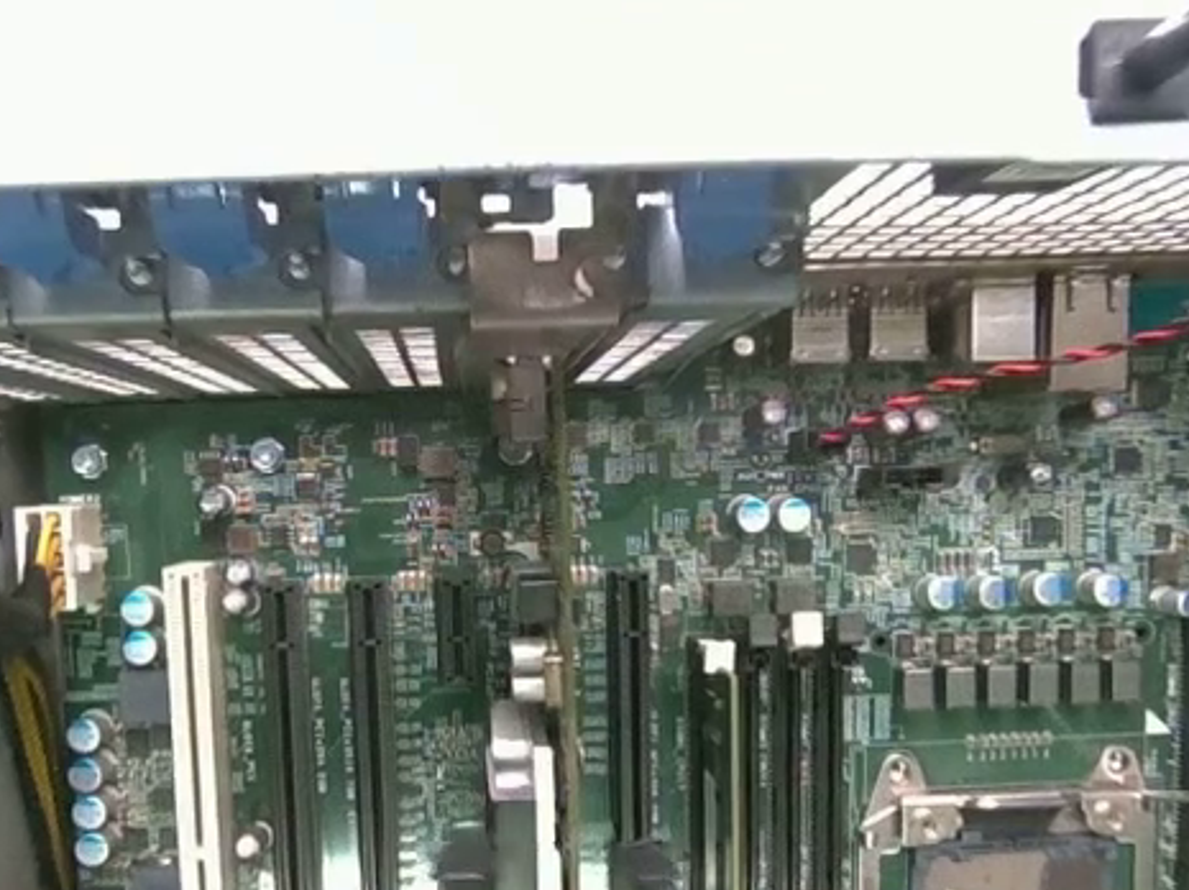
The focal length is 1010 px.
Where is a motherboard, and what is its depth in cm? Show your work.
Location: (870, 668)
Edges: (74, 803), (1182, 679)
Size in pixels = √((1182 - 74)² + (803 - 679)²) = 1115 px
Actual size ≈ 27.3 cm
Depth = focal length × actual size / size in pixels = 1010 × 27.3 / 1115 = 24.7 cm
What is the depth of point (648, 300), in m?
0.13
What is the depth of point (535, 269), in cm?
13.0
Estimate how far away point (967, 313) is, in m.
0.22
